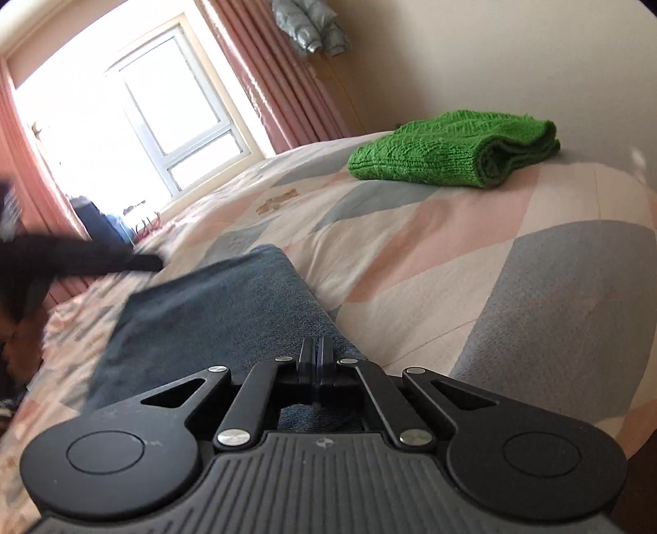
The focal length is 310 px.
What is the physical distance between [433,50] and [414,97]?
402mm

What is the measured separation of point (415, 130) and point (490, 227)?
1.025ft

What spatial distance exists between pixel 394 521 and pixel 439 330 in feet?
0.40

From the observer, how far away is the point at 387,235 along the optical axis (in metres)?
0.27

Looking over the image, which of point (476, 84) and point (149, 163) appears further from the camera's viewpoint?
point (149, 163)

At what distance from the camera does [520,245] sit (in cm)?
16.0

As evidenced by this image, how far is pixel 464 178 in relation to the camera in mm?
268

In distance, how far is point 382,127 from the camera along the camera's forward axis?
6.635 ft

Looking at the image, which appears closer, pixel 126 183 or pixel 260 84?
pixel 260 84

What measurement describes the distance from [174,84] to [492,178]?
299.9 cm

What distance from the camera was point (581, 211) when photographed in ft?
0.50

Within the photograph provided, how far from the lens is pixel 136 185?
91.59 inches

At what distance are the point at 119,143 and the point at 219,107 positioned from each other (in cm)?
100.9

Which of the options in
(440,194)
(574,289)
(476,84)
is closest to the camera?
(574,289)

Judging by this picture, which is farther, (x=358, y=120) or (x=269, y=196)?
(x=358, y=120)

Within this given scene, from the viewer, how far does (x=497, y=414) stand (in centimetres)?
6.0

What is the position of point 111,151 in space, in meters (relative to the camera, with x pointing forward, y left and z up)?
(2.119, 1.975, 1.182)

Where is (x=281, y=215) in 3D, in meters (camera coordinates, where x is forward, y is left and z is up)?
(0.469, 0.069, 0.101)

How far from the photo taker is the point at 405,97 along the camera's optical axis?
161.4 centimetres

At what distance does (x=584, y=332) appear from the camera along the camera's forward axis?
0.11m

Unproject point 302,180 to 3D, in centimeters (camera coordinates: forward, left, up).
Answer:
(56.5, 4.5, 19.0)

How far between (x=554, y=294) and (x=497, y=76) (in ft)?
4.53

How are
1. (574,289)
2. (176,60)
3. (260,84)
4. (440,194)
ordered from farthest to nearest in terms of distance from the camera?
(176,60) > (260,84) > (440,194) > (574,289)
